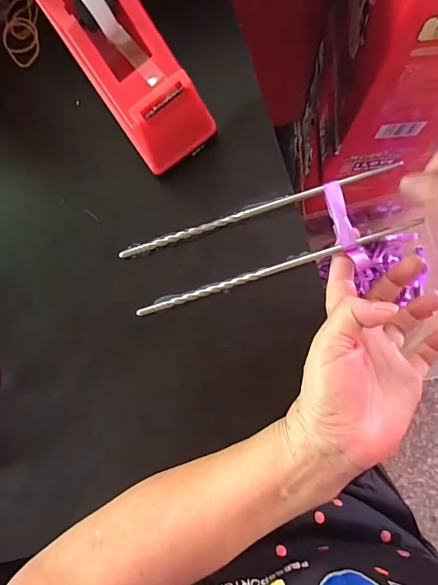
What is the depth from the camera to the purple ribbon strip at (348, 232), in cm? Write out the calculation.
Edges: (326, 184), (361, 271)
Actual size across the view ~ 6.9 cm
Size in the image = sqrt((361 - 326)**2 + (271 - 184)**2) = 94 px
Focal length ~ 370 px
Depth = focal length * actual size / size in the image = 370 * 6.9 / 94 = 27.2 cm
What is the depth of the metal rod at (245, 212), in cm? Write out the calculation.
Edges: (118, 257), (403, 162)
Actual size across the view ~ 23.1 cm
Size in the image = sqrt((403 - 118)**2 + (257 - 162)**2) = 300 px
Depth = focal length * actual size / size in the image = 370 * 23.1 / 300 = 28.5 cm
